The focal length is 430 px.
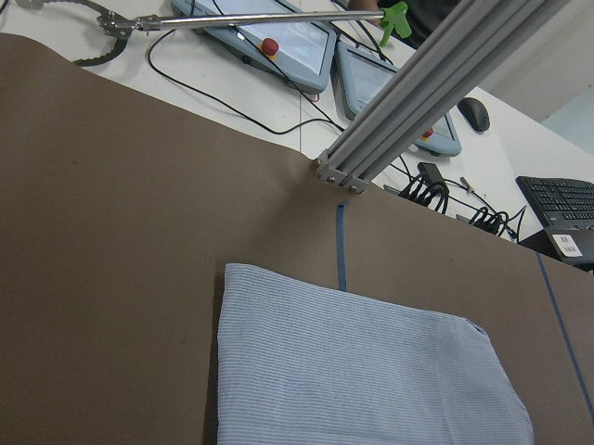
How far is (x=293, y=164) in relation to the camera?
515 millimetres

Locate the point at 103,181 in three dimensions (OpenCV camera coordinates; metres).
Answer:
(-0.169, -0.038, 0.377)

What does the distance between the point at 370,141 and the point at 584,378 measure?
459mm

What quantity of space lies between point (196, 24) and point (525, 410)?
2.282 ft

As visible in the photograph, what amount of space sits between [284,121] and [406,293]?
14.40 inches

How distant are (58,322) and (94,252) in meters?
0.06

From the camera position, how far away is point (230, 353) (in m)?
0.35

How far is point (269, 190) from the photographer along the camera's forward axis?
0.47 meters

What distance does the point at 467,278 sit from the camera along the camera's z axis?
57.7 cm

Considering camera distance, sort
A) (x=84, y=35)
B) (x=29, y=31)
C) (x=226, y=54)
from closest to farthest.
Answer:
(x=29, y=31)
(x=84, y=35)
(x=226, y=54)

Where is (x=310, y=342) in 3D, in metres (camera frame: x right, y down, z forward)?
(0.012, 0.109, 0.399)

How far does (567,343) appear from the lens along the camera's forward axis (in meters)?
0.62

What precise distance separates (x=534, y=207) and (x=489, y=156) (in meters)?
0.16

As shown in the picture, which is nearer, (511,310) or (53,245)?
(53,245)

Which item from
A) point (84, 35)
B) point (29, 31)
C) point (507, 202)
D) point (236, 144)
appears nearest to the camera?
point (236, 144)

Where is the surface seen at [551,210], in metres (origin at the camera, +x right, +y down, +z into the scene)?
(0.586, -0.033, 0.994)

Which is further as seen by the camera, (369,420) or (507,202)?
(507,202)

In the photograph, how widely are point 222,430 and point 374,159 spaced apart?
1.049ft

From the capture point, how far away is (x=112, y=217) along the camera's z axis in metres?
0.36

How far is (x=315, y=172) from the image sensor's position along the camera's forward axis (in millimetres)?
526

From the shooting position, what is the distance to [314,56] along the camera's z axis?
81.7 centimetres

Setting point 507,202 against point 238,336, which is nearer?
point 238,336

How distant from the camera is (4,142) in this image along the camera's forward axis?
350mm
